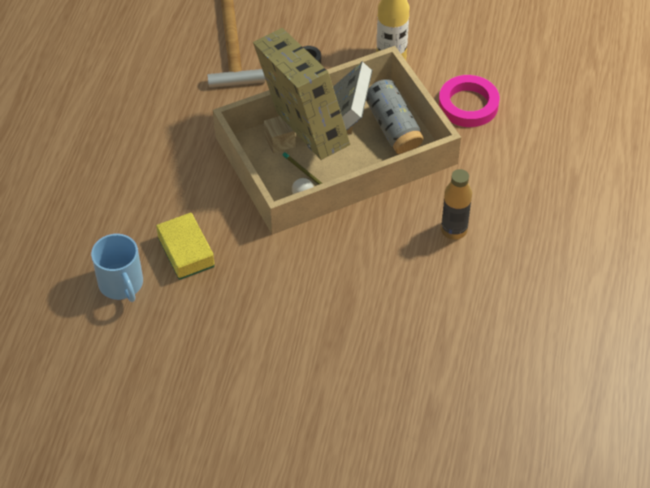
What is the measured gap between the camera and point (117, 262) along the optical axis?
243.7 centimetres

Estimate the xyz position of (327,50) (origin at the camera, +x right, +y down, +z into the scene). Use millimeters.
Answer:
(4, -384, 2762)

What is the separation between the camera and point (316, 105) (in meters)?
2.394

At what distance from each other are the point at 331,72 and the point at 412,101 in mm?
165

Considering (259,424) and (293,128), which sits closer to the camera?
(259,424)

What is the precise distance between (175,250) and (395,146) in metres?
0.459

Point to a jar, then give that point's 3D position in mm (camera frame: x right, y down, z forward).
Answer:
[393, 116], at (127, -234, 2558)

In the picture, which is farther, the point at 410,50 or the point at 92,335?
the point at 410,50

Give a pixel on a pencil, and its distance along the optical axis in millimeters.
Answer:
(301,168), 2561 millimeters

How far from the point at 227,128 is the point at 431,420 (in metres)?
0.673

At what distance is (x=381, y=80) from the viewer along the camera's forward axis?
270.3 cm

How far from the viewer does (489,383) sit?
2.294m

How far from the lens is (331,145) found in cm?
245.4

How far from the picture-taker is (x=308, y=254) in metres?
2.455

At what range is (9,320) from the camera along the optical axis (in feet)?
7.788

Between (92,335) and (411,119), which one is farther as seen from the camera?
(411,119)

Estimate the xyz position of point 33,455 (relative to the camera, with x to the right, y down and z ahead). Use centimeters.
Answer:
(-46.5, 33.8, 221.5)

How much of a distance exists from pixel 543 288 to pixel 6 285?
0.935 metres

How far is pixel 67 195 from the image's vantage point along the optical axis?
8.331ft
